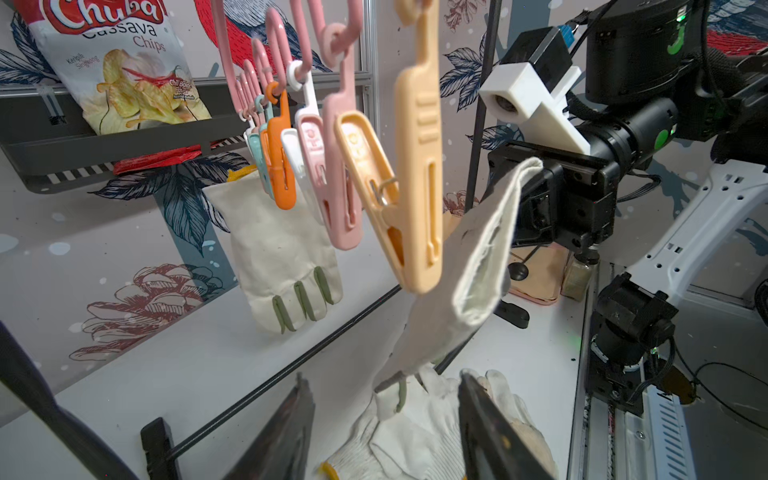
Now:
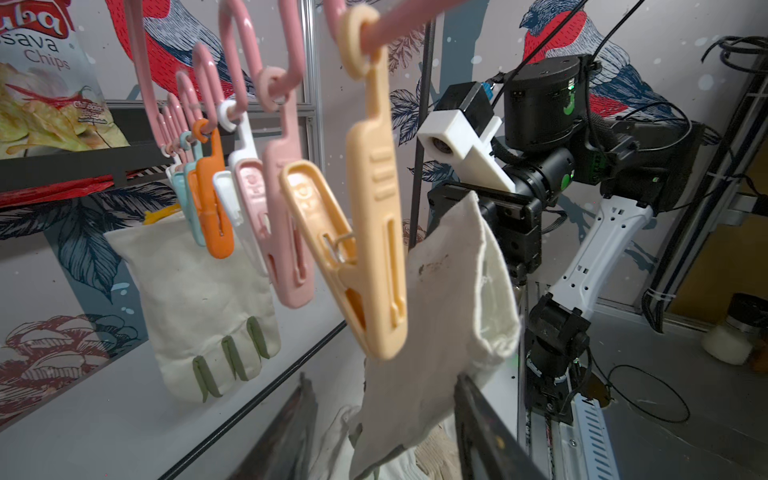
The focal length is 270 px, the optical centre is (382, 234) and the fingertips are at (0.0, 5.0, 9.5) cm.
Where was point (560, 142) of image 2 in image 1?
[659, 90]
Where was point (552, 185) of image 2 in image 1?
[642, 145]
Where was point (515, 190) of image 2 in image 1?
[589, 152]
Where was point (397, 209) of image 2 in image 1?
[438, 154]
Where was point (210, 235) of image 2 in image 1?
[277, 189]
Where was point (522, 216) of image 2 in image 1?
[594, 181]
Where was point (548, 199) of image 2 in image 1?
[634, 161]
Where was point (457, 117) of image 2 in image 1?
[525, 70]
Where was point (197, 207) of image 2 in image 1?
[267, 164]
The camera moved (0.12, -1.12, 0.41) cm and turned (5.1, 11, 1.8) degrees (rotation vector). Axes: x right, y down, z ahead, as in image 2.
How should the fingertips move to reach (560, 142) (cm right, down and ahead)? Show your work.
Match in image 1: (659, 90)
Lens distortion: small, but non-square pixels can throw off triangulation
Depth by eye: about 24.1 cm
Right of the camera: about 15.9 cm
Down from the camera: about -7.7 cm
From the fingertips = (right, down, depth) - fingertips = (15.9, -7.7, 24.1) - (0.0, 5.0, 9.5) = (15.9, -12.7, 14.6) cm
Between the fingers? no
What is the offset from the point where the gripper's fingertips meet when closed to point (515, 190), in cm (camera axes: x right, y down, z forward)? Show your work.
Match in image 1: (589, 152)
Lens distortion: small, but non-square pixels can throw off triangulation
Depth by eye: about 22.2 cm
Right of the camera: about 10.9 cm
Down from the camera: about -3.4 cm
From the fingertips = (right, down, depth) - fingertips = (10.9, -3.4, 22.2) - (0.0, 5.0, 9.5) = (10.9, -8.4, 12.7) cm
Between the fingers? no
